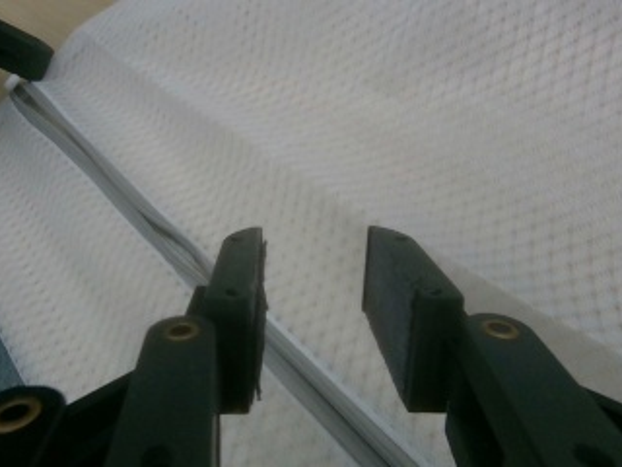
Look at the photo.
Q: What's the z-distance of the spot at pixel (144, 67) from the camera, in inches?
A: 10.2 inches
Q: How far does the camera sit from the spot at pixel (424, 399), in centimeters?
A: 7.6 centimeters
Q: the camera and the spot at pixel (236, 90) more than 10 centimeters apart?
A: yes
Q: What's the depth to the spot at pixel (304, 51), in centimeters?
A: 23.4 centimeters
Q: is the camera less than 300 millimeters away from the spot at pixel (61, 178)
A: yes
